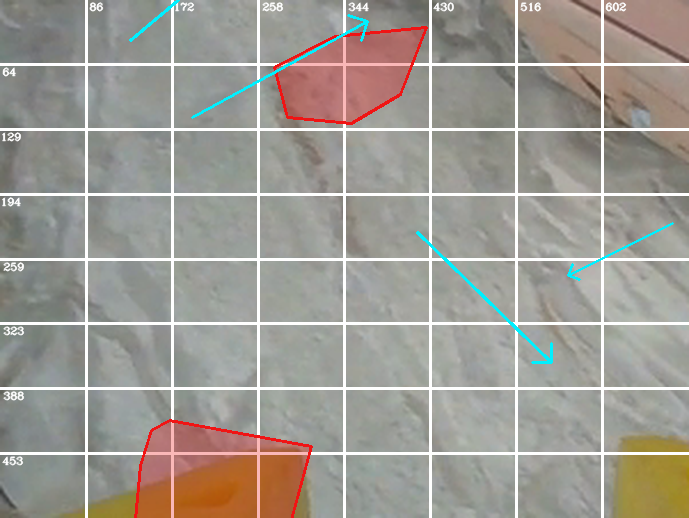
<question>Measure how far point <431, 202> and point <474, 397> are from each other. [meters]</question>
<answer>0.080m</answer>
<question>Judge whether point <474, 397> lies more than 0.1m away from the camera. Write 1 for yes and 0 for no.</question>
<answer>1</answer>
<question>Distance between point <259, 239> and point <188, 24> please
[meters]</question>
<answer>0.150m</answer>
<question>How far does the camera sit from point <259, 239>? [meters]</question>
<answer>0.390m</answer>
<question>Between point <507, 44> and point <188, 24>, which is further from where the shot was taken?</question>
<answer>Point <188, 24></answer>
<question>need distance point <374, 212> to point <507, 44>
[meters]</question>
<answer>0.088m</answer>
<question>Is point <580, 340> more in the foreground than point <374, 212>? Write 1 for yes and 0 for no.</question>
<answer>1</answer>
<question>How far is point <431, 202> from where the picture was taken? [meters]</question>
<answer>0.349m</answer>
